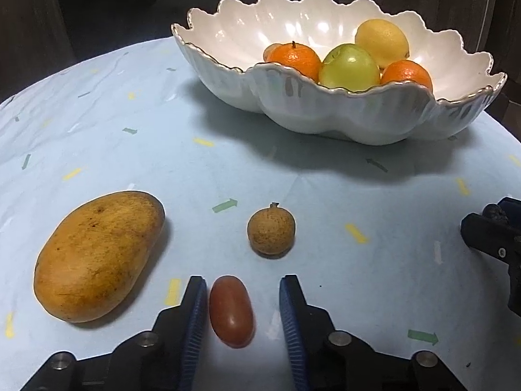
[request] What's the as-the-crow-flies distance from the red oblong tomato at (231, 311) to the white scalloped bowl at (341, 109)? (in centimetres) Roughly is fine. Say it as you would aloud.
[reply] Eleven centimetres
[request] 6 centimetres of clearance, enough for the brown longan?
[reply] Yep
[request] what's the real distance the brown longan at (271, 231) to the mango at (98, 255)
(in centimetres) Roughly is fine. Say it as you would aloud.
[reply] Seven centimetres
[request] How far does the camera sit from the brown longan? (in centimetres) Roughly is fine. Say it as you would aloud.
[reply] Thirteen centimetres
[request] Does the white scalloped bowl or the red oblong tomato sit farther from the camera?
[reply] The white scalloped bowl
